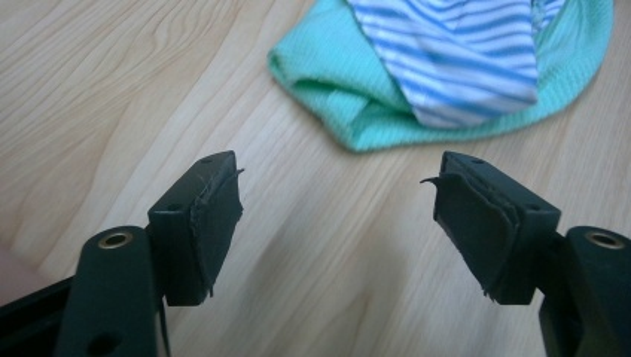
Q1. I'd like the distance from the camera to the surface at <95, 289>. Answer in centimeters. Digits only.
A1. 5.6

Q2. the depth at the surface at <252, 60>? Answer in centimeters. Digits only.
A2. 16.4

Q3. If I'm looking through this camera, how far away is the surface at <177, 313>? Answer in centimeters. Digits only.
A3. 11.2

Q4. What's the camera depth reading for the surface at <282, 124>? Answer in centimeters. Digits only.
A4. 14.6

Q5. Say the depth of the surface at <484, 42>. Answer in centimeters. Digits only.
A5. 13.4

